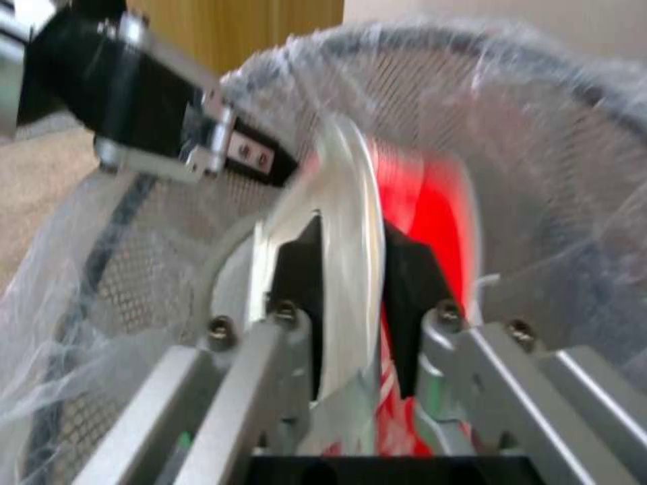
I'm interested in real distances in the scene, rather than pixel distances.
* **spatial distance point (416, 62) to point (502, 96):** 0.05 m
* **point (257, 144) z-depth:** 0.15 m
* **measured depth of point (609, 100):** 0.14 m
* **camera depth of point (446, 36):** 0.16 m
